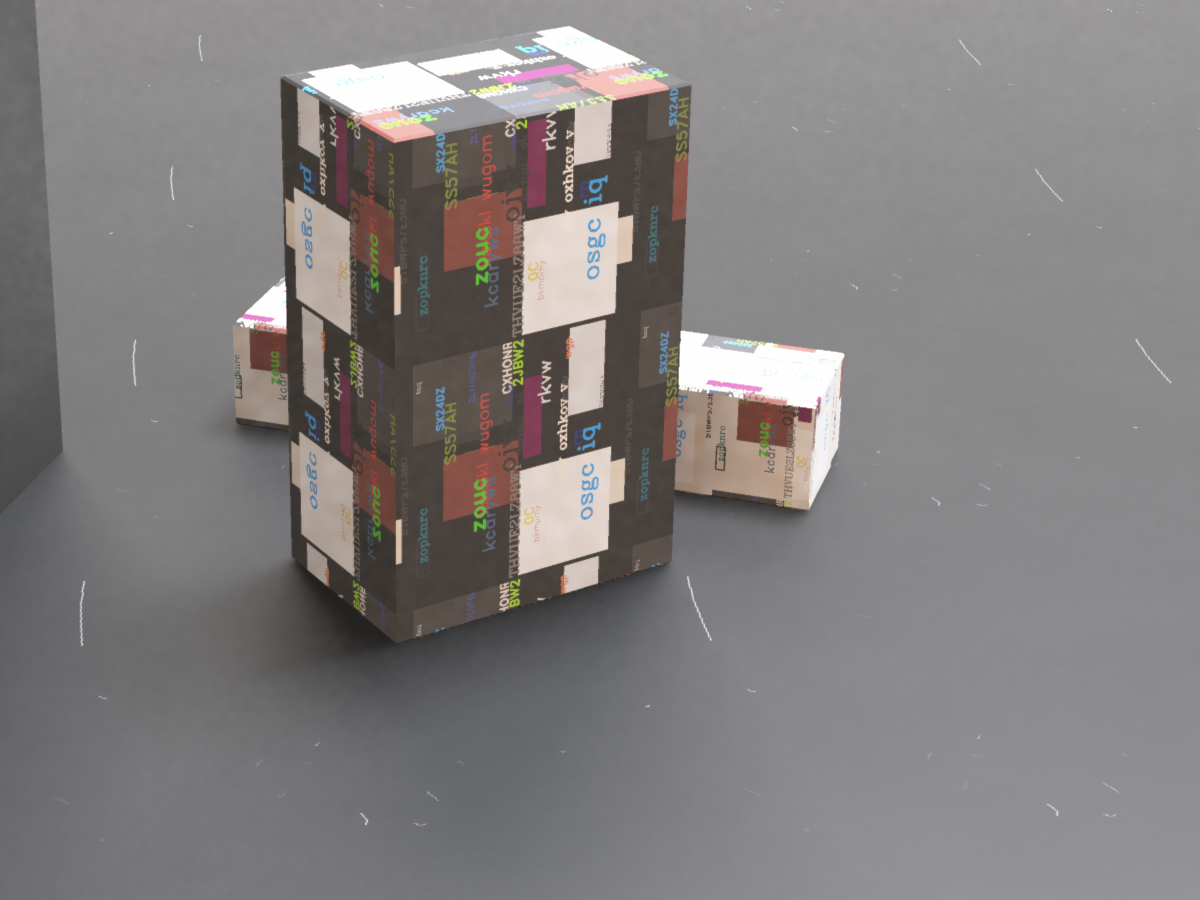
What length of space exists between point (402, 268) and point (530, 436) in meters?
0.077

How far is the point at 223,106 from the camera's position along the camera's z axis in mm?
1294

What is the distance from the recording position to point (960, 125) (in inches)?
51.08

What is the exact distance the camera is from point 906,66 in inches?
54.13

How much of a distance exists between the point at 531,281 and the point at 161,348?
0.856 feet

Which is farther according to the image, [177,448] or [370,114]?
[177,448]

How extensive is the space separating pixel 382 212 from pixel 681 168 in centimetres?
9.9

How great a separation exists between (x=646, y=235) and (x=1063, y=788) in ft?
0.671

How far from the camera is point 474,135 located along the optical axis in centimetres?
79.5

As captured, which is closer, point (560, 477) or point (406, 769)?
point (406, 769)

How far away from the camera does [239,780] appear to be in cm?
77.9

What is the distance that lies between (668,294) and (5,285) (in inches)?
8.47

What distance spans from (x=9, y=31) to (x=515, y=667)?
10.05 inches

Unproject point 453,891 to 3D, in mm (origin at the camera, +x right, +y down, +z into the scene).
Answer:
(-38, 115, 734)

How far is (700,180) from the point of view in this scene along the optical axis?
1222 mm

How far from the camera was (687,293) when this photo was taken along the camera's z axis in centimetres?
110.6

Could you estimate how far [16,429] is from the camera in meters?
0.924

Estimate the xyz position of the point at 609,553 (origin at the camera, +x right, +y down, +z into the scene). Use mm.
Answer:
(3, 32, 885)

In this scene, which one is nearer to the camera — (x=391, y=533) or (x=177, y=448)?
(x=391, y=533)

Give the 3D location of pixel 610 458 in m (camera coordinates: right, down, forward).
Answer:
(0.003, 0.003, 0.870)

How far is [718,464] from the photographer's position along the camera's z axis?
3.081 ft

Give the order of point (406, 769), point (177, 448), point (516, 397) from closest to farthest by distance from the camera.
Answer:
point (406, 769), point (516, 397), point (177, 448)

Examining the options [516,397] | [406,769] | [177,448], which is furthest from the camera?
[177,448]
